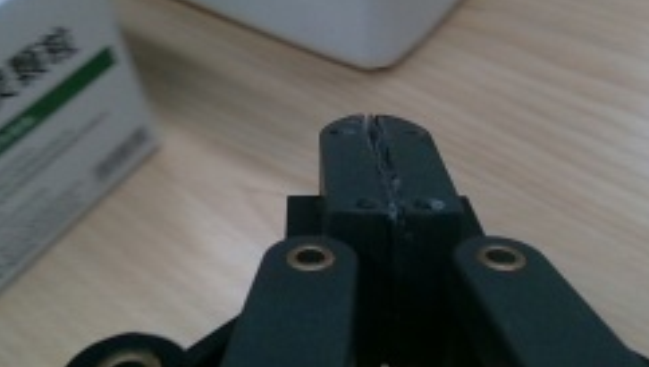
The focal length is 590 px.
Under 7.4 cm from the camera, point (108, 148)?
Nope.
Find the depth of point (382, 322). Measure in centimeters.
8.0 cm.
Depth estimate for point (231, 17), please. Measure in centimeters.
23.6 cm.
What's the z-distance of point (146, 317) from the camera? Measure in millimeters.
159 mm.
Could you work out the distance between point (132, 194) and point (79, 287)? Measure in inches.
1.3 in.
